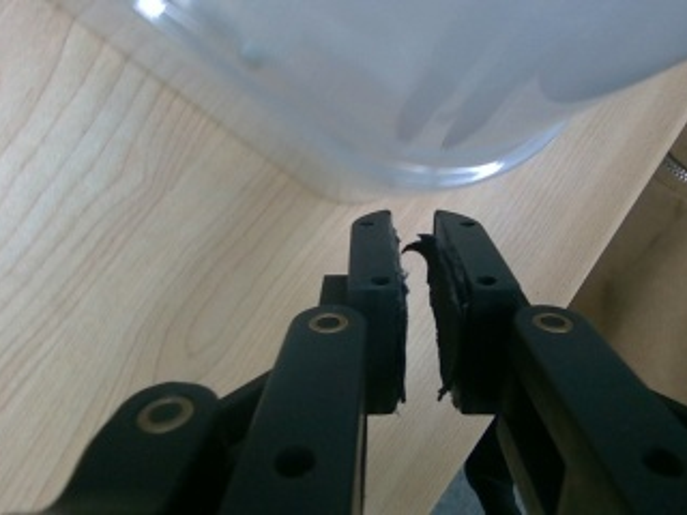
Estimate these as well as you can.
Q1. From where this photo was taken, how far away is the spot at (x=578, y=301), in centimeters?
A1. 24.2 cm

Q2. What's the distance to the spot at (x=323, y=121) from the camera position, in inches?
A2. 7.8 in

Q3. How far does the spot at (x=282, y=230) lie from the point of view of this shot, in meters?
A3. 0.199 m

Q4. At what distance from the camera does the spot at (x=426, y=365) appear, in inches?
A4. 8.2 in

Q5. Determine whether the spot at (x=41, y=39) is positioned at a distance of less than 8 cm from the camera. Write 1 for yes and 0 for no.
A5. 0

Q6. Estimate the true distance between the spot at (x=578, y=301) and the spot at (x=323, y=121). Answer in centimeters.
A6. 16.4 cm

